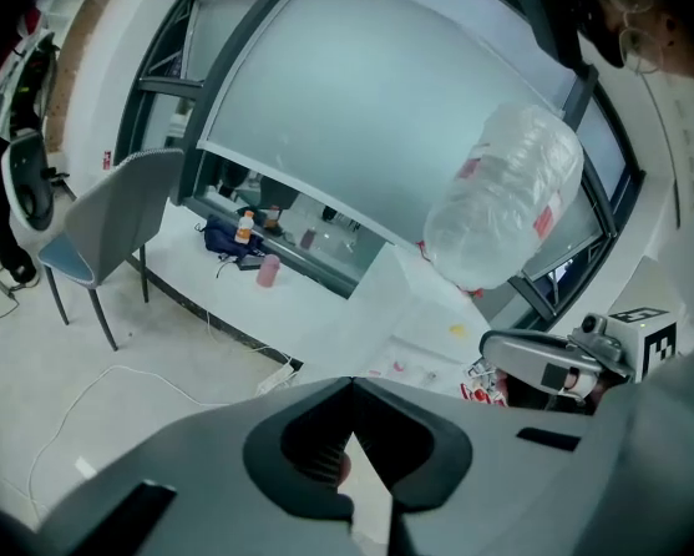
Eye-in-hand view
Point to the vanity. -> I don't see the vanity anywhere in the frame.
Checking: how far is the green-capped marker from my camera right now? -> The camera can't see the green-capped marker from here.
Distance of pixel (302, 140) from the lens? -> Around 785 mm.
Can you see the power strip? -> Yep.
